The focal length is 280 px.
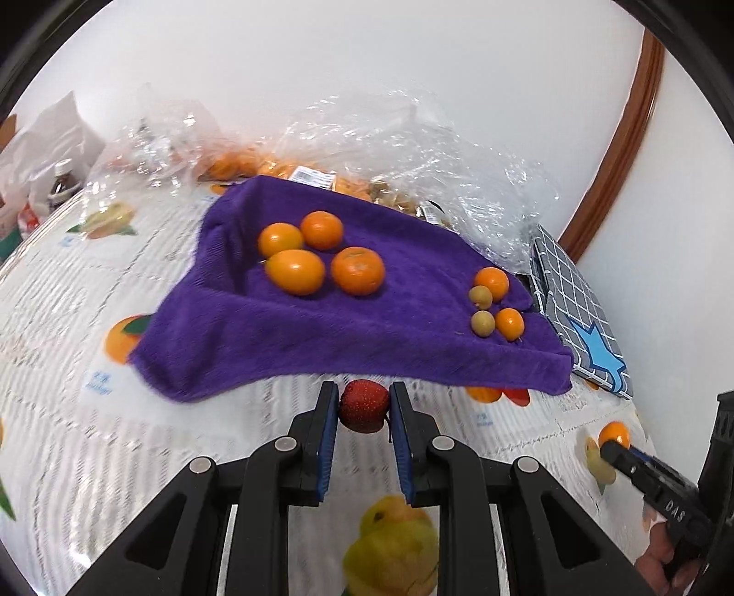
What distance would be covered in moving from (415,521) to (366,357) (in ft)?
0.32

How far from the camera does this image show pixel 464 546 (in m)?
0.04

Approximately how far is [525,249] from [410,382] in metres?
0.31

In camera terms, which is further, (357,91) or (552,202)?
(357,91)

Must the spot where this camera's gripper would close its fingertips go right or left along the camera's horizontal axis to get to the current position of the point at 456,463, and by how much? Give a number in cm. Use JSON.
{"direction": "right", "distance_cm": 2.6}

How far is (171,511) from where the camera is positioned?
0.05m

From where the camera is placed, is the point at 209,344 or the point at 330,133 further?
the point at 330,133

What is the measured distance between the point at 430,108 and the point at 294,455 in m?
0.53

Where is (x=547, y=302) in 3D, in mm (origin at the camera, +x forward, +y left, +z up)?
(344, -267, 24)

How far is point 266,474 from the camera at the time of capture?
0.210 feet

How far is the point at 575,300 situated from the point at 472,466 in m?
0.49

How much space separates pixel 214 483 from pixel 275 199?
276 millimetres

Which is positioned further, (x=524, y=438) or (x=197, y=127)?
(x=197, y=127)

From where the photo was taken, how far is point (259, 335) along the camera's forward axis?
13.7 cm

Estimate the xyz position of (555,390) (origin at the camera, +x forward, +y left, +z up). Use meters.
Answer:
(0.236, -0.199, -0.075)

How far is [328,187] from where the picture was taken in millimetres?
340

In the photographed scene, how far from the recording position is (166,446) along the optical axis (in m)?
0.10

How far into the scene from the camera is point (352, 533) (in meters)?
0.10

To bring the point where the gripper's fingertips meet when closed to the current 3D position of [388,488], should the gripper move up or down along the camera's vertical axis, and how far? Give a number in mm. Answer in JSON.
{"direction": "down", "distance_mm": 53}

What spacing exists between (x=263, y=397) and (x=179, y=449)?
0.178 ft

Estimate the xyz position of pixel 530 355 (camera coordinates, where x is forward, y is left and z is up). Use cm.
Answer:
(20.5, -13.9, -3.1)

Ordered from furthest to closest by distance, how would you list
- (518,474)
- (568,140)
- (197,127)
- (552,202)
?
(568,140) > (552,202) > (197,127) > (518,474)

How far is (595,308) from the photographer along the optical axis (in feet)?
1.38

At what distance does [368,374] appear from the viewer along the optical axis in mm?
177

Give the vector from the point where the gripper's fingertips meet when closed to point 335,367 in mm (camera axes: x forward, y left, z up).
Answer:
(37, 16, 5)

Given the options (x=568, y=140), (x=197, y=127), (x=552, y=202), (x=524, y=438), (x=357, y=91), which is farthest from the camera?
(x=568, y=140)

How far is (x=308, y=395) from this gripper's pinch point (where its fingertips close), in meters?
0.04
